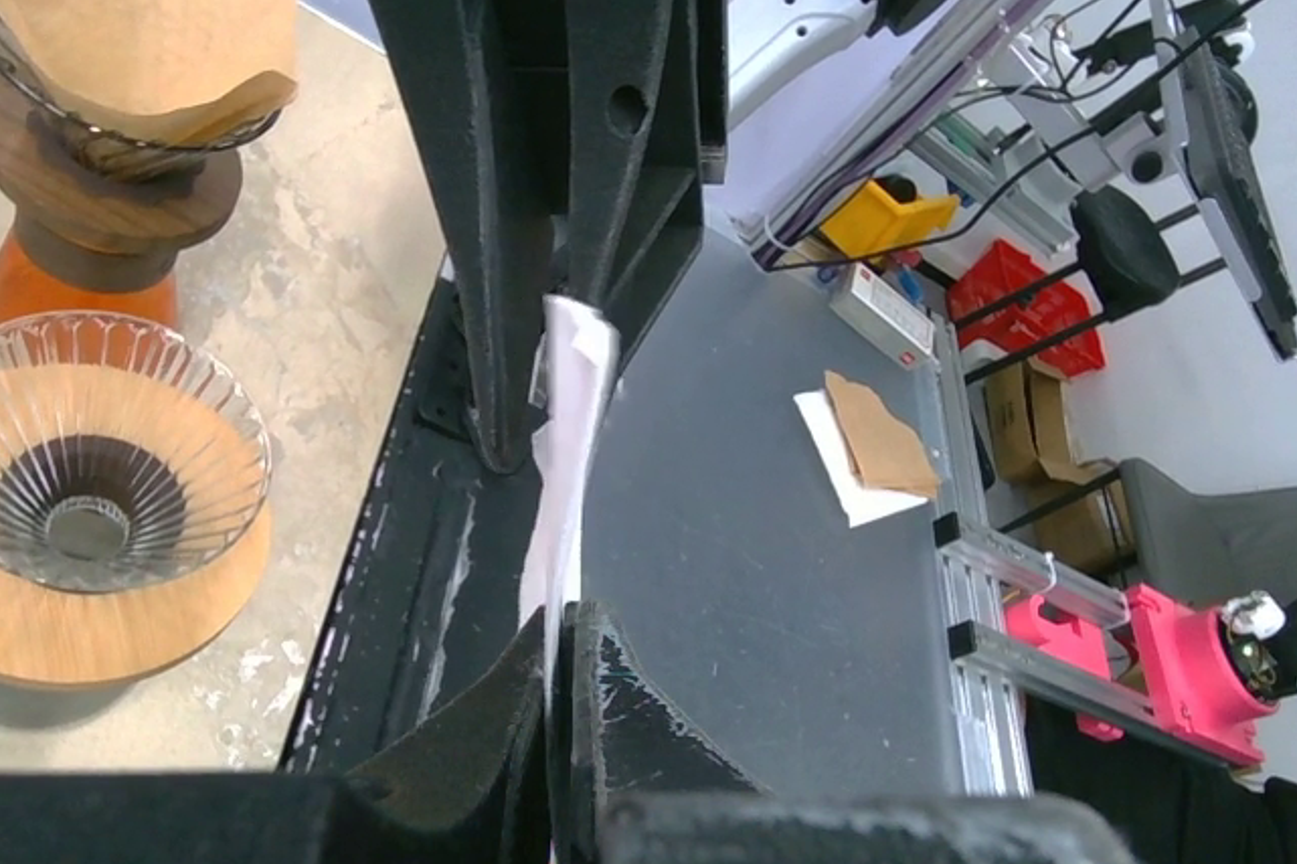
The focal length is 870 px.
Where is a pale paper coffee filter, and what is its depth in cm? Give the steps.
Position in the image: (160, 55)
Opposite edges: (31, 62), (296, 62)
Size in the image = 296 - 31 = 265 px
Physical size ≈ 9.2 cm
Distance from the camera = focal length × physical size / size in the image = 870 × 9.2 / 265 = 30.2 cm
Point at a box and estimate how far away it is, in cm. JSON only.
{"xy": [871, 304], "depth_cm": 88.8}
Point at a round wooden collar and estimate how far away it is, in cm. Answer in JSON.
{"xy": [35, 636], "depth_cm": 27.3}
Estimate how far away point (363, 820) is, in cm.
4.0
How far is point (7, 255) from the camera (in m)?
0.411
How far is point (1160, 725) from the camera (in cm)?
83.9
